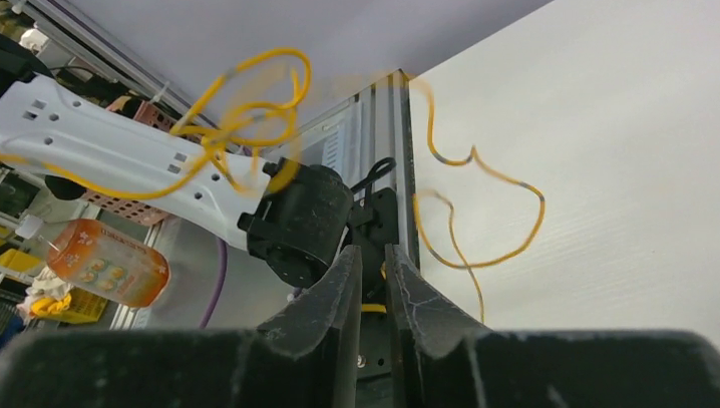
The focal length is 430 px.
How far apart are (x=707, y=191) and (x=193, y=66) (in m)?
0.603

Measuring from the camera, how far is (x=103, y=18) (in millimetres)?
561

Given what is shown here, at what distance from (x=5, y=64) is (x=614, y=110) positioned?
0.472 metres

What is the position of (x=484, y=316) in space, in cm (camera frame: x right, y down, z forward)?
(9.8, 8.8, 33.7)

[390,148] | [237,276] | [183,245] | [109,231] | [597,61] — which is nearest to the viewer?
[597,61]

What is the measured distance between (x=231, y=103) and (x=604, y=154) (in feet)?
1.713

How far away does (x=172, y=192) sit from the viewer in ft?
1.049

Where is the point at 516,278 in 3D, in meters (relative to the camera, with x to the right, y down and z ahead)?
(0.124, 0.058, 0.337)

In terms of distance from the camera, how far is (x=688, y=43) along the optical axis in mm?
347

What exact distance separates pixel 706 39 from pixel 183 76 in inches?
24.01

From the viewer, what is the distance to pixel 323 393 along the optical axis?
65 mm

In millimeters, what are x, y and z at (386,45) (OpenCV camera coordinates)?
(36, -214, 583)

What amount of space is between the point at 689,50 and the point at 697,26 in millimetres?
27

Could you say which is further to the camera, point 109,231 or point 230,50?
point 109,231

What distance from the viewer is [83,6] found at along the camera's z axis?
54.8 cm

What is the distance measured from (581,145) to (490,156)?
0.084 metres

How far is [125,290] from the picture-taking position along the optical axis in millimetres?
643

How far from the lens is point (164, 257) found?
71.0 centimetres

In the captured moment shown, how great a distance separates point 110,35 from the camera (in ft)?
1.896

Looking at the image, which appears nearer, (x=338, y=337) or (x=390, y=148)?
(x=338, y=337)

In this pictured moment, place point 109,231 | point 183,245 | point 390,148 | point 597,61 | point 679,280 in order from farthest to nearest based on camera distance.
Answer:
point 183,245 > point 109,231 > point 390,148 > point 597,61 > point 679,280

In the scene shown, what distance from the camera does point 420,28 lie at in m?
0.561

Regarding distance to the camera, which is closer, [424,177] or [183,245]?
[424,177]
